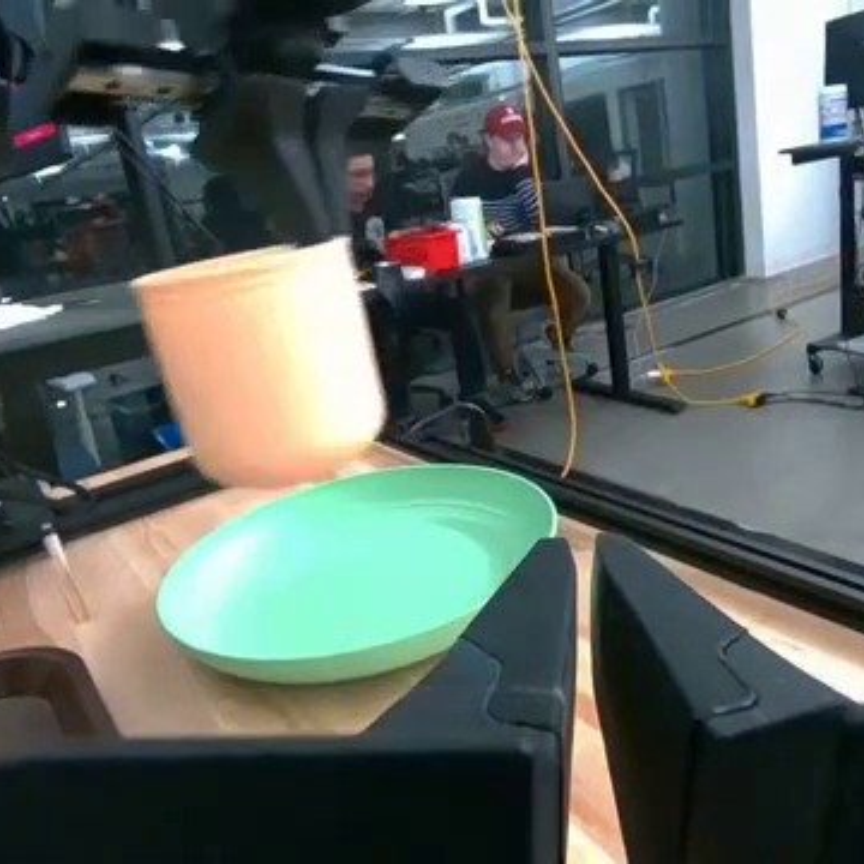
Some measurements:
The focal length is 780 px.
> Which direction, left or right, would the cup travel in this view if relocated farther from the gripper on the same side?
left
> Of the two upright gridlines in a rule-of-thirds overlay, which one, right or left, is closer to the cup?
left
